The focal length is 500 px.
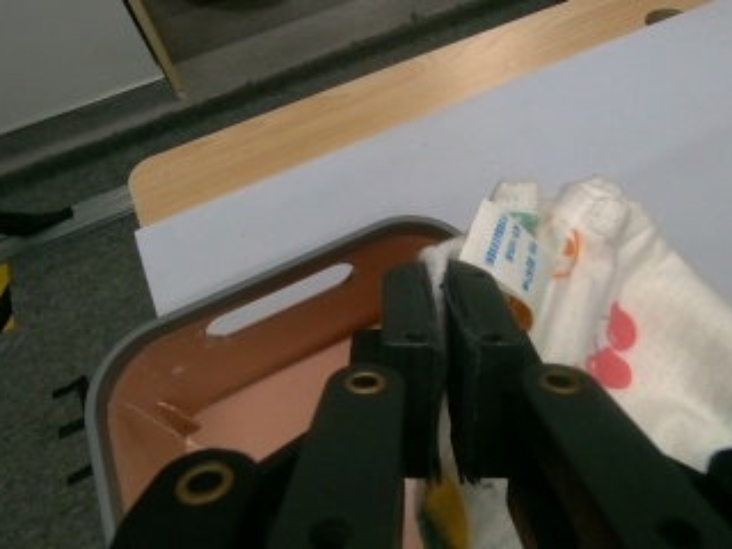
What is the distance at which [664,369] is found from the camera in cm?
14.6

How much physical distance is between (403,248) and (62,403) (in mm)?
963

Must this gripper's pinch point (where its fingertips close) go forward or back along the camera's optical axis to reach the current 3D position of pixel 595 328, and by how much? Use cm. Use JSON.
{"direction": "forward", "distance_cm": 3.4}

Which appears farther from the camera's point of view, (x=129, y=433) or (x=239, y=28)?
(x=239, y=28)

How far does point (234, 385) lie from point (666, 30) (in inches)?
19.44

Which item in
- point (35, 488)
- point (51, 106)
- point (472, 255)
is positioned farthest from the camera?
point (51, 106)

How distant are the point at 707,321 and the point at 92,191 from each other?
4.473 feet

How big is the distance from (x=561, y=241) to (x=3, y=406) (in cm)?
115.8

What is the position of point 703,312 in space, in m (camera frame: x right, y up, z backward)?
(0.104, -0.012, -0.149)

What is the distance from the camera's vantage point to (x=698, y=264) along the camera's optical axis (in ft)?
1.084

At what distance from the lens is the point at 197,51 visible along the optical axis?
1.487m

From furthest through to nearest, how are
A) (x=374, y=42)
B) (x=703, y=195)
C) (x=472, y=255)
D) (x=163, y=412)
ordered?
(x=374, y=42)
(x=703, y=195)
(x=163, y=412)
(x=472, y=255)

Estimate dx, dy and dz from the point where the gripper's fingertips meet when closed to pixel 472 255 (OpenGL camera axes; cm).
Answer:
(1.4, 1.2, -1.3)

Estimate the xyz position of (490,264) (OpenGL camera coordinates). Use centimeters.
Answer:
(3.2, 0.3, -12.6)

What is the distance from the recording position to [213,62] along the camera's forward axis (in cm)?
145.3

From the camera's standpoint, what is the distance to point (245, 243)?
370 mm

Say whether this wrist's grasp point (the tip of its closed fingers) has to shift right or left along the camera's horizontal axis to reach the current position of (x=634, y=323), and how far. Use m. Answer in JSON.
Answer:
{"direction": "right", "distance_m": 0.073}

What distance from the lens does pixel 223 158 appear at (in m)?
0.445

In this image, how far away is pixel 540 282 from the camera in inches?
5.61

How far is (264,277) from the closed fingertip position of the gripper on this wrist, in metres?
0.149

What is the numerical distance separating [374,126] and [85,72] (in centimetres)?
111.5

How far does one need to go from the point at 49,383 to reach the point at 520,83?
1.024 m

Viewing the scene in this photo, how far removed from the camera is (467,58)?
1.601 ft

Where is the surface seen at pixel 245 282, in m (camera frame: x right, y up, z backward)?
(-0.059, -0.004, -0.248)

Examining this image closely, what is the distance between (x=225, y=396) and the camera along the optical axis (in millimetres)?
305

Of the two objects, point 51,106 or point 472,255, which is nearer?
point 472,255

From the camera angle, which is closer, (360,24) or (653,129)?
(653,129)
